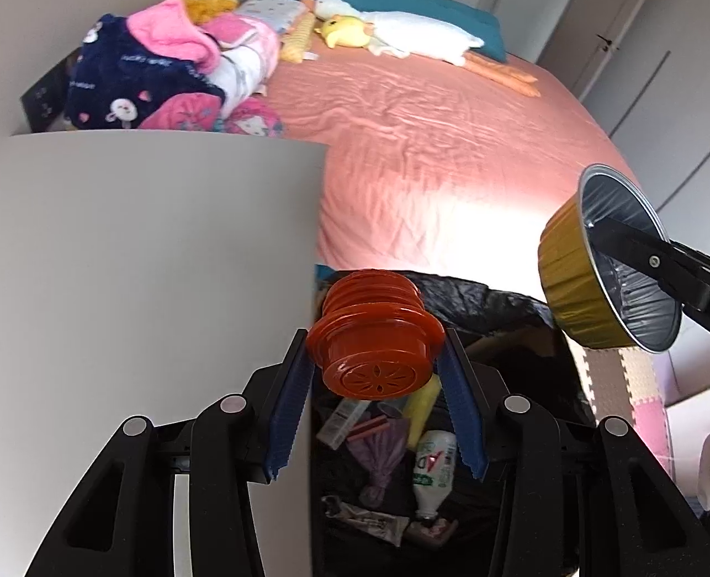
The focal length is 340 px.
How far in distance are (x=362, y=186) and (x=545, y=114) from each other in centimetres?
105.5

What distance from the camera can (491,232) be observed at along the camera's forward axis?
865 millimetres

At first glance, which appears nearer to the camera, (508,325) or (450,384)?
(450,384)

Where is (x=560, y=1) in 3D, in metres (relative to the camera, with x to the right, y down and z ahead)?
(2.337, -3.293, 2.302)

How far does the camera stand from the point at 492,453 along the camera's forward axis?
2.49 inches

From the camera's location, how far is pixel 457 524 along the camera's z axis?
400mm

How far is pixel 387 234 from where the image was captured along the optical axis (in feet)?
2.857

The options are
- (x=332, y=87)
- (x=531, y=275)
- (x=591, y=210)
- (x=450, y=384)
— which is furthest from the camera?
(x=531, y=275)

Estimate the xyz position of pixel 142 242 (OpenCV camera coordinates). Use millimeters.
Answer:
(-177, -35, 241)

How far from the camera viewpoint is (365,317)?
0.330 ft

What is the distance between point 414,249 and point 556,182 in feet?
1.778

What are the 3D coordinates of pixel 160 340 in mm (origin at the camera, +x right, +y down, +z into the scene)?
(-137, 39, 210)

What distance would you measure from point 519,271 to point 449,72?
34.40 inches

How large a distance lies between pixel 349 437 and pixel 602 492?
45.3cm

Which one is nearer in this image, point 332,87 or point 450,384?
point 450,384

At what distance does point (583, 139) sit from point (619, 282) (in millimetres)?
1502

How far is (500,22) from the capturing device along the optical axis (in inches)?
108.80

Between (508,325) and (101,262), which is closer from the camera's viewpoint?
(101,262)

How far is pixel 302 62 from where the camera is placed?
0.963 m

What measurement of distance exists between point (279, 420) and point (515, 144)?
1.181 meters

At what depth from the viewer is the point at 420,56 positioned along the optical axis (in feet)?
3.933

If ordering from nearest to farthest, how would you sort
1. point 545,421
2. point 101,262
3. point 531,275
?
point 545,421, point 101,262, point 531,275

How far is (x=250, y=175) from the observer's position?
0.298m
